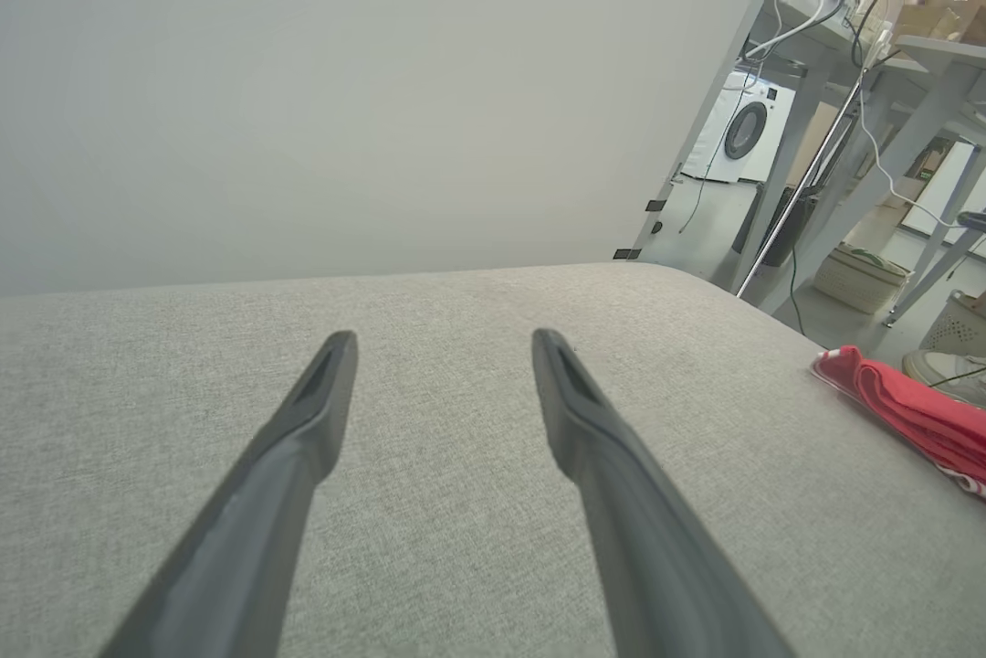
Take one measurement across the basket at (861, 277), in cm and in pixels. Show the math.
Real size ≈ 19.9 cm
Edges: (848, 304), (873, 254)
Apparent size = √((873 − 848)² + (304 − 254)²) = 56 px
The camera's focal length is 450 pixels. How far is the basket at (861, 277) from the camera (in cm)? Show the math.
Distance from the camera = focal length × real size ÷ apparent size = 450 × 19.9 ÷ 56 = 159.9 cm
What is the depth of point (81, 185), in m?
0.435
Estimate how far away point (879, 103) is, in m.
0.924
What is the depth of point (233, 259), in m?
0.536
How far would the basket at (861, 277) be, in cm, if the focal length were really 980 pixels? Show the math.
Distance from the camera = focal length × real size ÷ apparent size = 980 × 19.9 ÷ 56 = 348.2 cm
